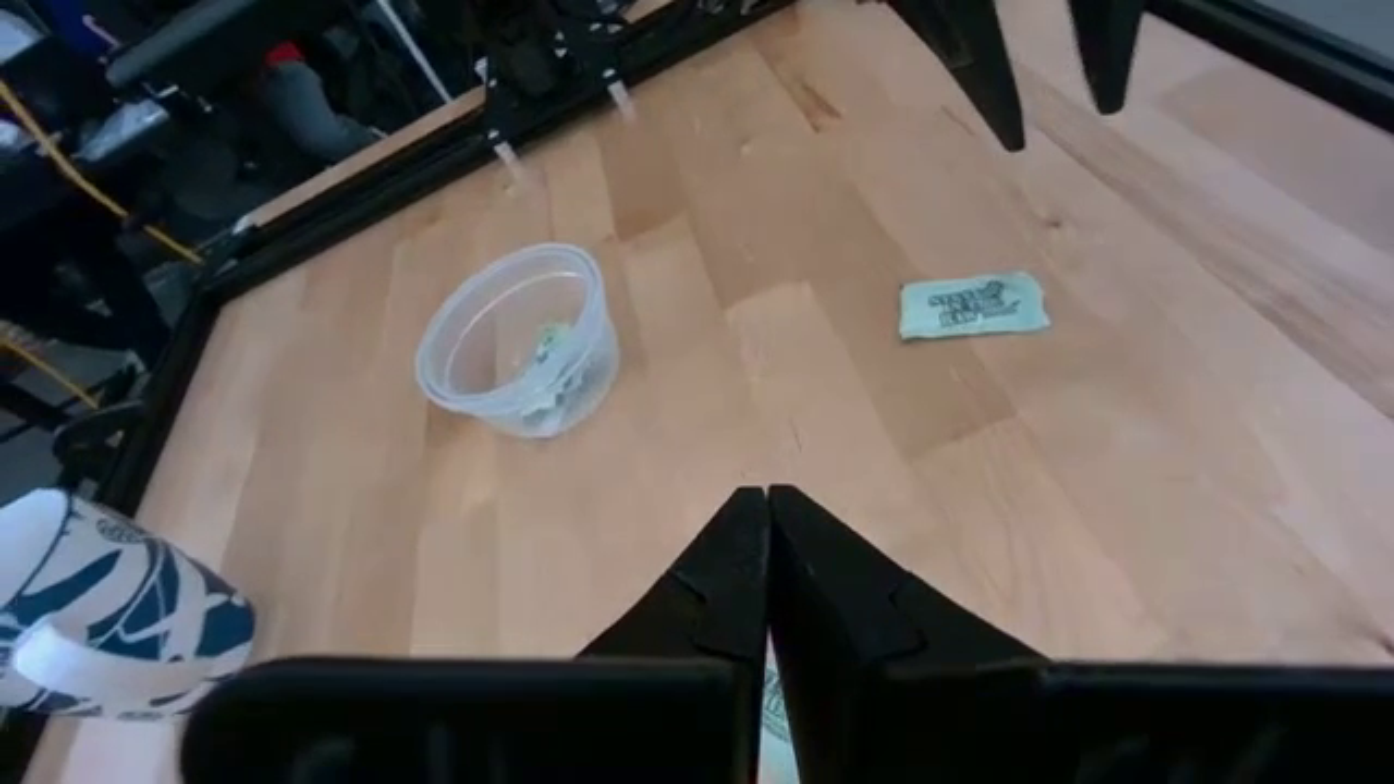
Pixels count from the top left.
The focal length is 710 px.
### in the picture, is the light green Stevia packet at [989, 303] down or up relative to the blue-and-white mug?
Up

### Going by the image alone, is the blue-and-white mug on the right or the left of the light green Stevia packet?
Left

